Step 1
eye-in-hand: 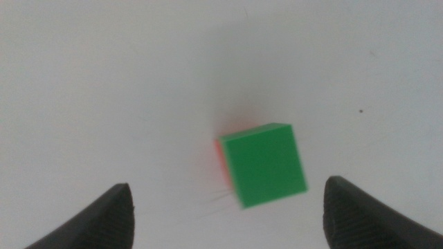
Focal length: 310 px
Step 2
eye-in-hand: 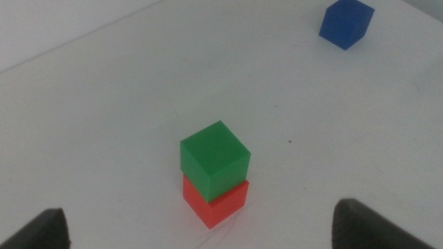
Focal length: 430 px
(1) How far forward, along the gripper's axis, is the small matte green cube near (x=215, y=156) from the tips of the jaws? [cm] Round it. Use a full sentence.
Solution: Along the gripper's pointing direction, the small matte green cube near (x=215, y=156) lies ahead of the fingertips by 27 cm.
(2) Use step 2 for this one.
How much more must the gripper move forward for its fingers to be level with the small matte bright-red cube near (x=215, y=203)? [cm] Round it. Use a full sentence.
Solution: Ignoring sideways offset, the small matte bright-red cube near (x=215, y=203) is ahead of the fingertips along the approach axis by 28 cm.
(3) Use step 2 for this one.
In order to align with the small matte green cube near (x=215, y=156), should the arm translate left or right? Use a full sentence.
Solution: The small matte green cube near (x=215, y=156) is positioned to the gripper's right.
